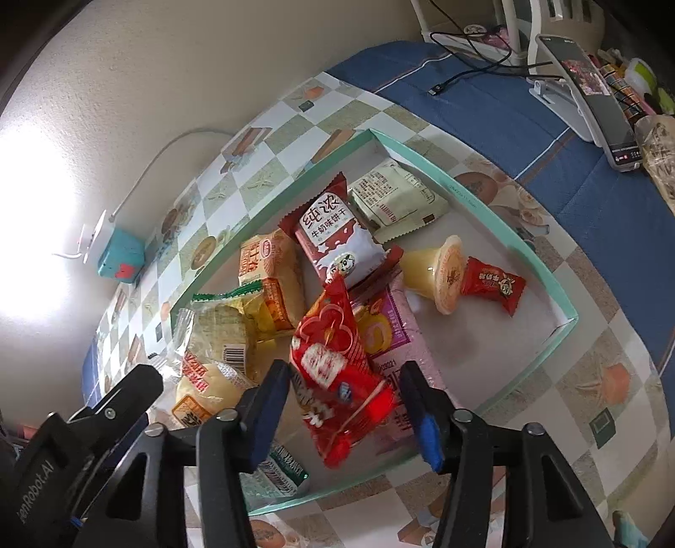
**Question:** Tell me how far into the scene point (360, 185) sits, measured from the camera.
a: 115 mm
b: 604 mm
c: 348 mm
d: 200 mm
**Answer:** d

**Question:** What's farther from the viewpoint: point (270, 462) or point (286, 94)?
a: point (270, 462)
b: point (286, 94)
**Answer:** b

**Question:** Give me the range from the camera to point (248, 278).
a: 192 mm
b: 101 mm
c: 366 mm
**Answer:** a

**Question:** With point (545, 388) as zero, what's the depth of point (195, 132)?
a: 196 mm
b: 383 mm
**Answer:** a

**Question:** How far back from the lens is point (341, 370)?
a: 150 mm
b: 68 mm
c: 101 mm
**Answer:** c

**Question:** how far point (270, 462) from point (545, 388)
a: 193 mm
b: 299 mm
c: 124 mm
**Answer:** a

